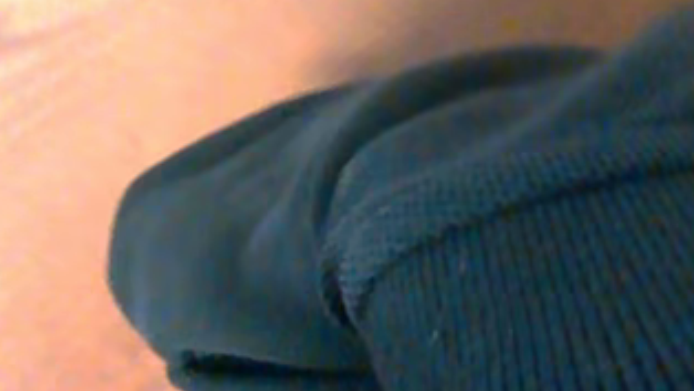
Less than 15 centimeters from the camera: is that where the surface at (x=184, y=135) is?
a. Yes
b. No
b

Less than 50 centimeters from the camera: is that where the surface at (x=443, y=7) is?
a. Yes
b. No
a

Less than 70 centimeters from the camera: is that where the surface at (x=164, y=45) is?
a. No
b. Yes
b

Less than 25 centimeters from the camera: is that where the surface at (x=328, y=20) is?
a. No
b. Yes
a

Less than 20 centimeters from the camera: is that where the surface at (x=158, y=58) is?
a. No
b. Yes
a

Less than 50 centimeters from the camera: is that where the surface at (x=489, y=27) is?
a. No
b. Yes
b

